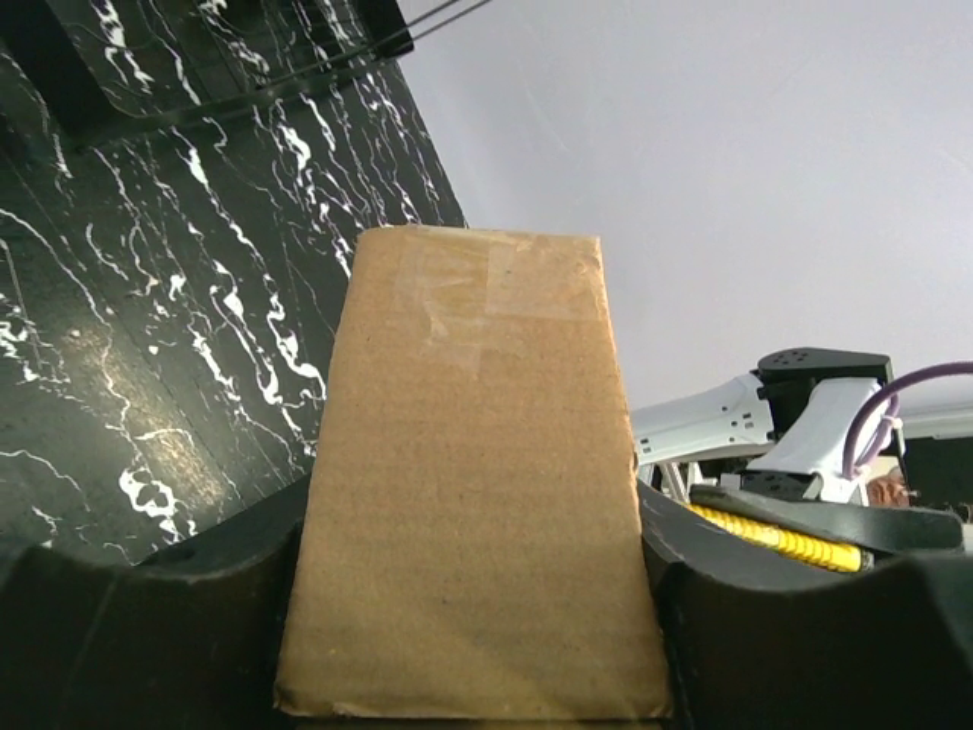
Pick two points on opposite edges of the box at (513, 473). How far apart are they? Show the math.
True size ≈ 4.9 cm
Edge pixels: (313, 470), (632, 476)
Size in the image = √((632 − 313)² + (476 − 470)²) = 319 px
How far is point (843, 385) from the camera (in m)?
0.525
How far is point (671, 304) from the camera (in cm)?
86.5
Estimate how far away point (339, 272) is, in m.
0.585
